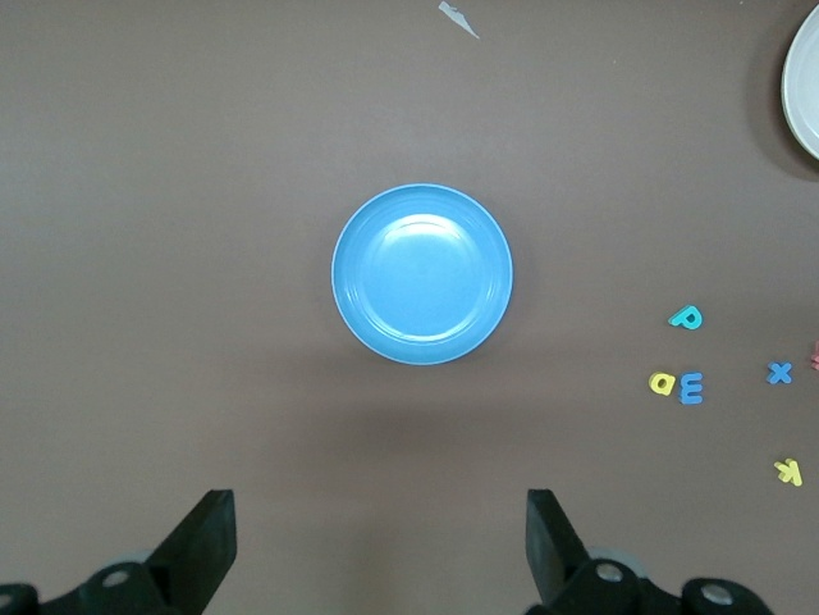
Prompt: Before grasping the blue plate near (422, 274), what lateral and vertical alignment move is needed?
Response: Right 2 centimeters and up 7 centimeters.

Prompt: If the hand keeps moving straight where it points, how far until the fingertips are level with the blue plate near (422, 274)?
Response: 40 centimeters.

